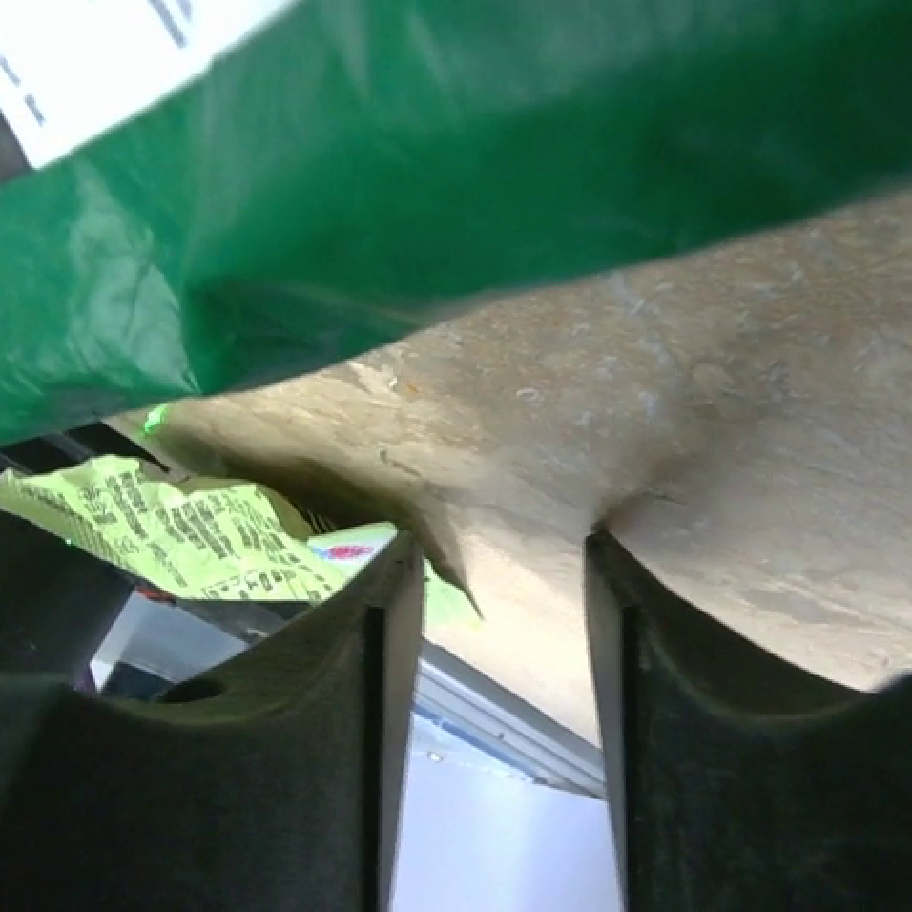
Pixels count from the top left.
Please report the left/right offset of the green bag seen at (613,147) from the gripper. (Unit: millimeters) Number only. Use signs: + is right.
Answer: +10
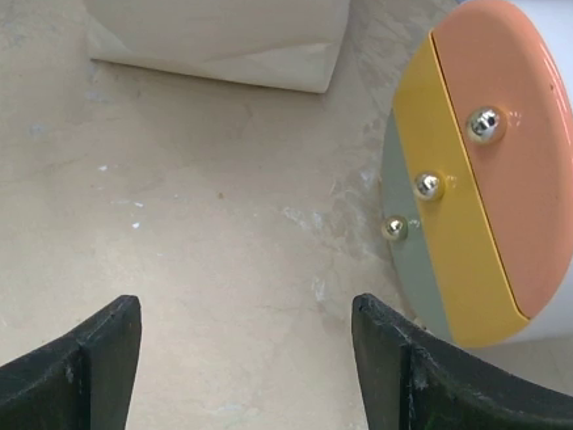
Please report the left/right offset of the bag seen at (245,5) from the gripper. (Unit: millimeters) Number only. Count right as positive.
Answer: -2
